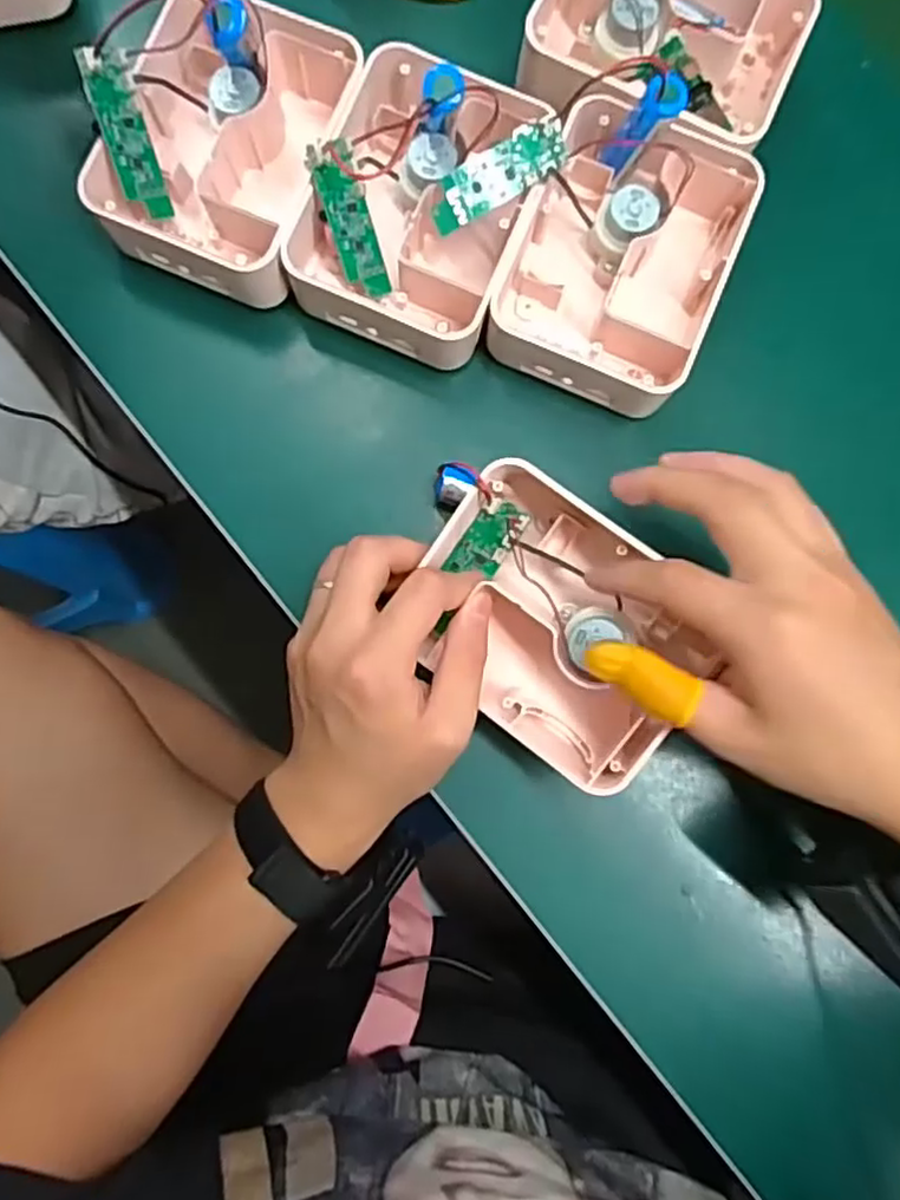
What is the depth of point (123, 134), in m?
0.37
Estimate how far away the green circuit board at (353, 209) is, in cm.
37.5
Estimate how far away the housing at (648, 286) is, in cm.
38.9
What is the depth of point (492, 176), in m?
0.36
